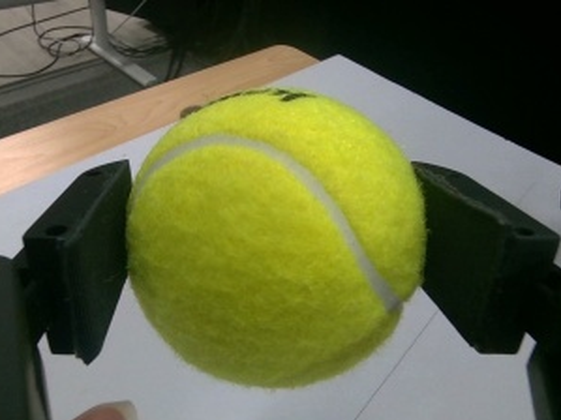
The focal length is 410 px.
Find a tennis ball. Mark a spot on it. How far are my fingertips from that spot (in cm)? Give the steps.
Where the fingertips would meet: at (259, 207), depth ≈ 10.8 cm
Tennis ball: at (276, 231), depth ≈ 7.8 cm
Ahead = object depth − fingertip depth = 7.8 − 10.8 = -3.0 cm
Right of the fingertips ≈ 0.2 cm
Down from the fingertips ≈ 0.6 cm
Straight-line distance = √(ahead² + right² + down²) = √((-3.0)² + 0.2² + 0.6²) = 3.1 cm
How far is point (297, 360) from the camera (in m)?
0.09
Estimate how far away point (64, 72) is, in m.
1.76
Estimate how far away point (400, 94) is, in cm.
52.7
